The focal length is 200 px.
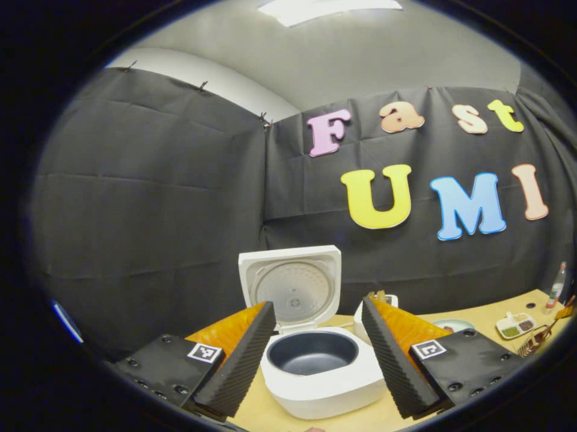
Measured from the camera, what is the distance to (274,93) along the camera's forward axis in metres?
2.563

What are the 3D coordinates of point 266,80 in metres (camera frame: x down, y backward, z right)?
(-2.330, -2.229, -0.432)

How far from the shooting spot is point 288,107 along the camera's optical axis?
2794mm

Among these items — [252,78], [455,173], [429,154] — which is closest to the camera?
[455,173]

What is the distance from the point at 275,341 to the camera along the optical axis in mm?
408

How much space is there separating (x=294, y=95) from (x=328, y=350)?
11.428 feet

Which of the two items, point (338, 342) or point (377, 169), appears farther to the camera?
point (377, 169)

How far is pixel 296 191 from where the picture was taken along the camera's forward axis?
114.3 centimetres

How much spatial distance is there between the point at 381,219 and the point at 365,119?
0.680 meters

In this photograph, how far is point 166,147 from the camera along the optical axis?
754 millimetres

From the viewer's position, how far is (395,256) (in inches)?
29.75

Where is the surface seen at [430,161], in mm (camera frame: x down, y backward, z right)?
(-296, -682, 647)

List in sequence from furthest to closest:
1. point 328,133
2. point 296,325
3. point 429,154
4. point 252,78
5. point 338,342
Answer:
point 252,78 → point 328,133 → point 429,154 → point 296,325 → point 338,342

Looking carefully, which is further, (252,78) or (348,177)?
(252,78)

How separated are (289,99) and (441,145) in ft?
9.593

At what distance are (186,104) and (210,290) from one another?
3.860ft

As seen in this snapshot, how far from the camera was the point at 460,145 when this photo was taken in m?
0.565

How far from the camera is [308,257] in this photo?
0.451m

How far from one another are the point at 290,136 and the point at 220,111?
1.783ft

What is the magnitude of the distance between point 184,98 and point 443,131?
4.720ft

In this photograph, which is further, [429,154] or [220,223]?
[220,223]

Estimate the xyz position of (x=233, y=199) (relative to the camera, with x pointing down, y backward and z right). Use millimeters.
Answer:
(-108, -1087, -323)

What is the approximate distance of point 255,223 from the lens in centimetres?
119.1
